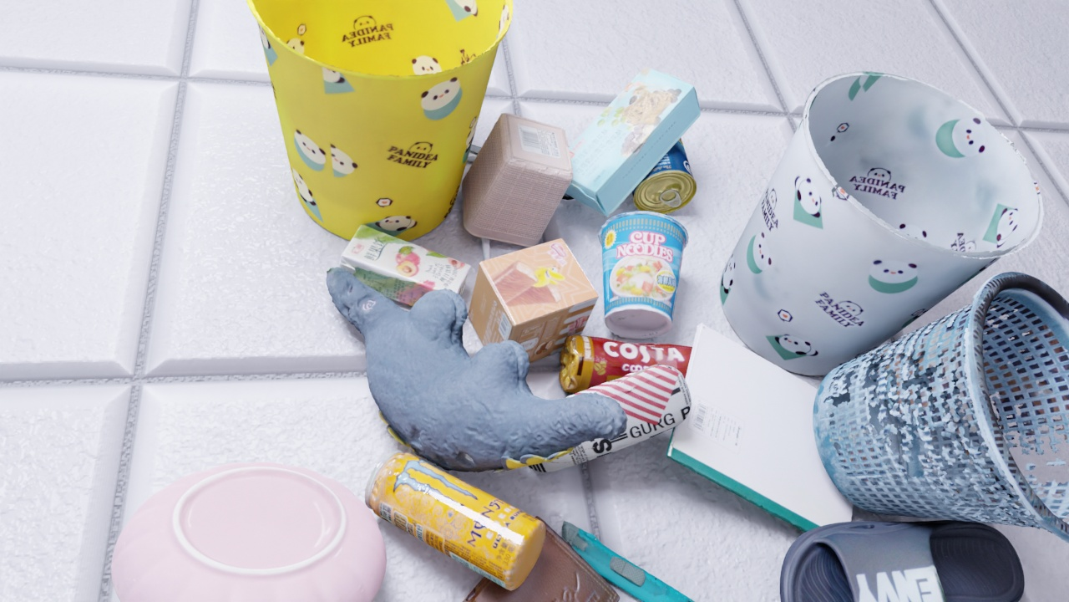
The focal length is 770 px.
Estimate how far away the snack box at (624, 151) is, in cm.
87.4
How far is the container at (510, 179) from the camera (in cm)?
82.9
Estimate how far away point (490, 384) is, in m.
0.62
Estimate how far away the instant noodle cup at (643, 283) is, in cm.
81.4
